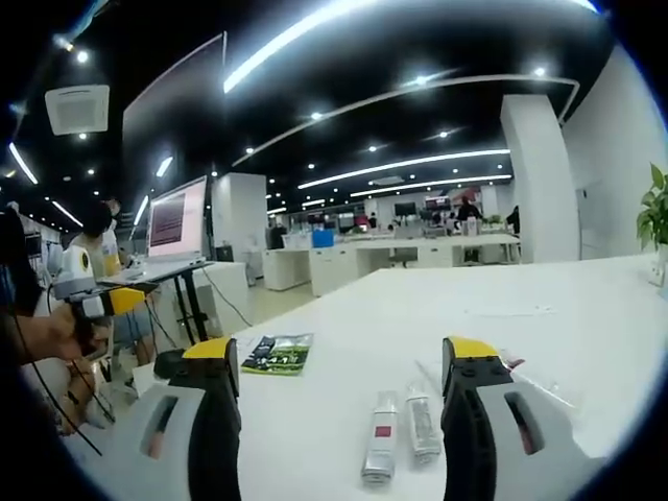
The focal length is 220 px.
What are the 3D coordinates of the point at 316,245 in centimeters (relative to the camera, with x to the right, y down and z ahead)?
(-32.0, 0.9, 323.6)

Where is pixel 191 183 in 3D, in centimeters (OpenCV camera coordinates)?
(-45.7, -19.3, 55.8)

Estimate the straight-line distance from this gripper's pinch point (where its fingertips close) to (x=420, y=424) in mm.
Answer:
149

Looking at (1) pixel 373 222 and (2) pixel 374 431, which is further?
(1) pixel 373 222

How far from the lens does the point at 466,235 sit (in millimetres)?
2952

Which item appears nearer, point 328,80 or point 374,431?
point 374,431

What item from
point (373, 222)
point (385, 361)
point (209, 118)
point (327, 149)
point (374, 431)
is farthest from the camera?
point (373, 222)

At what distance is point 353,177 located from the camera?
498.9 centimetres

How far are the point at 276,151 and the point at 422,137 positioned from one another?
9.584ft

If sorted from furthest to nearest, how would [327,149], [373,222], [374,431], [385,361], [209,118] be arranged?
[373,222] > [327,149] > [209,118] > [385,361] > [374,431]

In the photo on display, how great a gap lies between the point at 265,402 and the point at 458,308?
496 millimetres

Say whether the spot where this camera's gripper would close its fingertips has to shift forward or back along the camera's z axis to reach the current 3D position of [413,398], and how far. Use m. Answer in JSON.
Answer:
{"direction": "forward", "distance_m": 0.075}

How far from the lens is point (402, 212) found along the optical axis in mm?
4706

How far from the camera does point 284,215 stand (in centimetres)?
529.8

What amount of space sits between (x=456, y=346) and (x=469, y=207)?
4.361m

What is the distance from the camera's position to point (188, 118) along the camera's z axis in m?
2.249

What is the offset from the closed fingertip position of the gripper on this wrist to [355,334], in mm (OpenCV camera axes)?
(25, 140, 328)

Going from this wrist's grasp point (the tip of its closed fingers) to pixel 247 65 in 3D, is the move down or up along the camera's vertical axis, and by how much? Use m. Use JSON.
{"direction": "up", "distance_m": 1.710}

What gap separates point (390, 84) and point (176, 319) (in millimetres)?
3328

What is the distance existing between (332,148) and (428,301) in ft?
13.840

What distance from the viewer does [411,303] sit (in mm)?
605

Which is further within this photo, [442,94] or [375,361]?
[442,94]

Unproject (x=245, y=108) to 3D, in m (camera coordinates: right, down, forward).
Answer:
(-1.288, -1.905, 2.443)

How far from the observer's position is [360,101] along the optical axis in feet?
8.023

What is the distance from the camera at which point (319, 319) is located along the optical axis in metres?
0.558

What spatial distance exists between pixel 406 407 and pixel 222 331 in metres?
1.983

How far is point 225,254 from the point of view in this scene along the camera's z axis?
4237 mm
